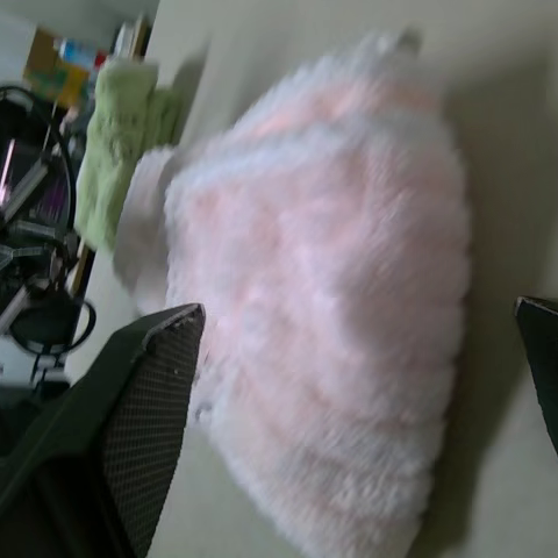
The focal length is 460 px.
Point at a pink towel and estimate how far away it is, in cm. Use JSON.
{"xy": [301, 340], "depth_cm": 10.6}
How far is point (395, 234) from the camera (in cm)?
8.7
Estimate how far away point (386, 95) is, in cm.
9.5
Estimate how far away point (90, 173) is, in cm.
41.0
